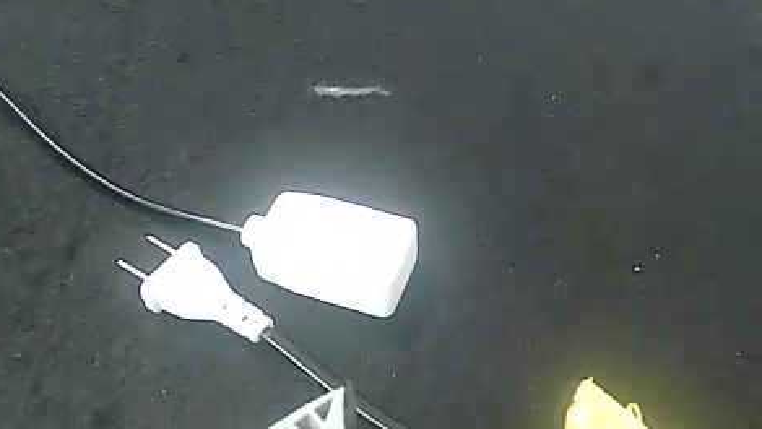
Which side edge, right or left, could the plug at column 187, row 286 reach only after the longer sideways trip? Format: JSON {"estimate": "right"}
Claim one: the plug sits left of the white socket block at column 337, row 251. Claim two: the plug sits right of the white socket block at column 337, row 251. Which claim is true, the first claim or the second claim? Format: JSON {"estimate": "the first claim"}
